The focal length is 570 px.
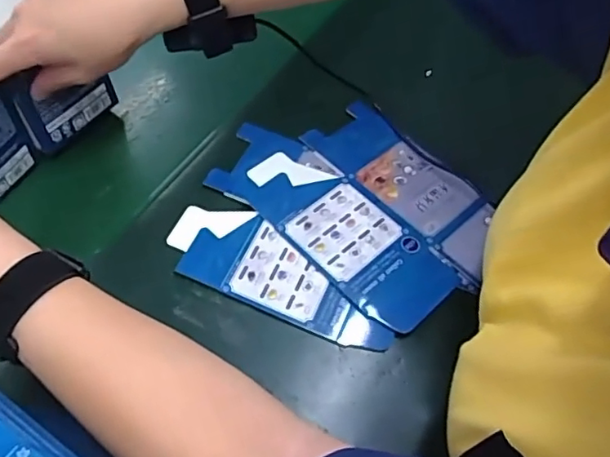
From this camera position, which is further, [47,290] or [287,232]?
[287,232]

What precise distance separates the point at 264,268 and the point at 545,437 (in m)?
0.249

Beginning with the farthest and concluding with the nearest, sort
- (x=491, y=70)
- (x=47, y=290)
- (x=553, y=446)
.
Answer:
(x=491, y=70), (x=47, y=290), (x=553, y=446)

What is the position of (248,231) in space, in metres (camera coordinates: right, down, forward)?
(-0.044, 0.002, 0.440)

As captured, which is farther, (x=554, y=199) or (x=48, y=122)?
(x=48, y=122)

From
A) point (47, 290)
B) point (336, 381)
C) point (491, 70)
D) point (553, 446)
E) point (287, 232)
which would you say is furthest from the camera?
point (491, 70)

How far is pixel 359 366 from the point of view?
395 millimetres

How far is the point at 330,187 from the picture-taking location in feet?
1.533

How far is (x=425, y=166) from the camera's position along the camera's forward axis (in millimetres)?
494

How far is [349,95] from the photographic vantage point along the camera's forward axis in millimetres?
531

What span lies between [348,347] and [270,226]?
0.111 m

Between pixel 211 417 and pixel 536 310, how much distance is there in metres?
0.170

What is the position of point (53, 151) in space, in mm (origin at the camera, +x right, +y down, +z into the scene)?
(-209, -64, 462)

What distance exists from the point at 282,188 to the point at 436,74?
21.3 cm

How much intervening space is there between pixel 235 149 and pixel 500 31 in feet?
0.754

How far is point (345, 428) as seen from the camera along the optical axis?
37.3 cm

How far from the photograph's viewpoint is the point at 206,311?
1.324 ft

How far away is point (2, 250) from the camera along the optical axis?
0.290 metres

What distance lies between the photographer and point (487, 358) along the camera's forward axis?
28.3 cm

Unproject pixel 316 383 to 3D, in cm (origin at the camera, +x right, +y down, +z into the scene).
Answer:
(0.8, 10.5, 38.6)

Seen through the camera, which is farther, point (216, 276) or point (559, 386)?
point (216, 276)

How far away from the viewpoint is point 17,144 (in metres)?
0.436

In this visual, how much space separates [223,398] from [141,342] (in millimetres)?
51
